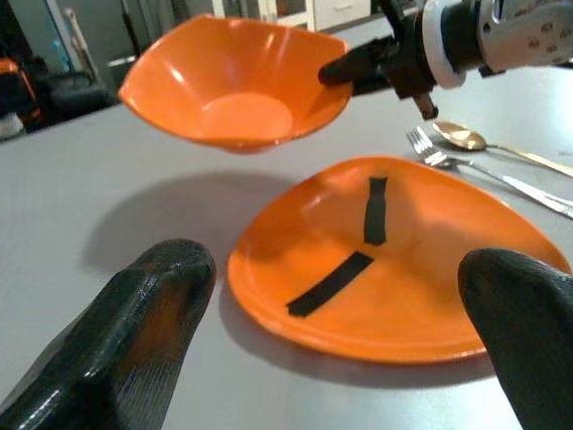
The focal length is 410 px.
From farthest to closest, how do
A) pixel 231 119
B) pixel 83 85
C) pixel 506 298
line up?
pixel 83 85
pixel 231 119
pixel 506 298

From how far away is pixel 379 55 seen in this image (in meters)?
0.314

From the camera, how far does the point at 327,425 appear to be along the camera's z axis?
21.1cm

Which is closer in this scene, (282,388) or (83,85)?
(282,388)

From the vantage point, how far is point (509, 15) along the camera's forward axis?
0.247 meters

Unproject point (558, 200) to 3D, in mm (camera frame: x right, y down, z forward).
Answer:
(238, -12, 346)

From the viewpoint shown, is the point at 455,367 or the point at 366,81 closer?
the point at 455,367

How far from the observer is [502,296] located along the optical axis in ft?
0.273

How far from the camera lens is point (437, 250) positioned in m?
0.306

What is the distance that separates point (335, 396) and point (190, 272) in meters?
0.169

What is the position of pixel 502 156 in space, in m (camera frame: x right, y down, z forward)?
(0.229, -0.062, 0.424)

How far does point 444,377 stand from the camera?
225 mm

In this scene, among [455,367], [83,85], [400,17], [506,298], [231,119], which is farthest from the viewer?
[83,85]

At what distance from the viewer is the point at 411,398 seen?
21.8 cm

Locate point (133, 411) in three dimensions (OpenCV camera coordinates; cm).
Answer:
(-2.5, 3.2, 6.6)

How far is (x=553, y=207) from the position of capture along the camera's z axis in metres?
0.338

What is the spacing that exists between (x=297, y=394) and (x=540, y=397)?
0.578 feet

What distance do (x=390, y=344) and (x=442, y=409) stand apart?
4.3 cm

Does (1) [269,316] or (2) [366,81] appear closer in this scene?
(1) [269,316]

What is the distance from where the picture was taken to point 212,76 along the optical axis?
40.6 cm

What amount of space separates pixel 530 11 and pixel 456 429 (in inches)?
9.49

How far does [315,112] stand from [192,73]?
0.423ft
